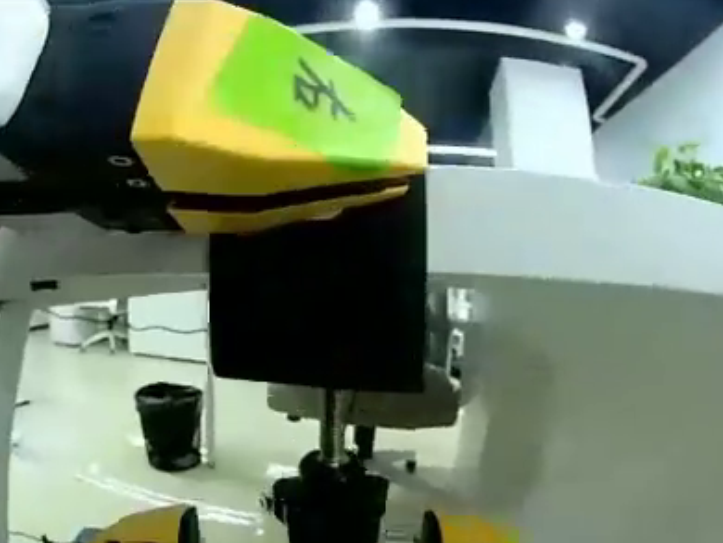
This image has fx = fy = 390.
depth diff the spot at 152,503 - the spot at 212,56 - 89.5 centimetres
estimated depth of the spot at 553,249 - 7.7 centimetres
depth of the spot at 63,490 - 87.9 centimetres
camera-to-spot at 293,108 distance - 5.0 centimetres
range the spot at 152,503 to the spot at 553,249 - 131.6 centimetres
